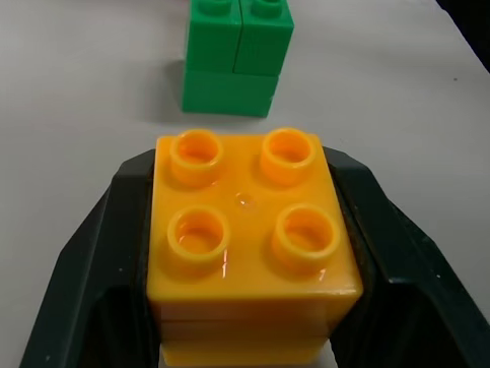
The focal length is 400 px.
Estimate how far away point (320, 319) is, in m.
0.07
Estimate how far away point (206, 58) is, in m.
0.12
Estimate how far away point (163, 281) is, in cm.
6.1
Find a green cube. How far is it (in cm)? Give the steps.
Location: (269, 25)
Endpoints: (242, 21), (292, 22)
Apparent size = √((292 - 242)² + (22 - 21)²) = 50 px
True size ≈ 1.5 cm
Depth = focal length · true size / apparent size = 400 · 1.5 / 50 = 12.0 cm
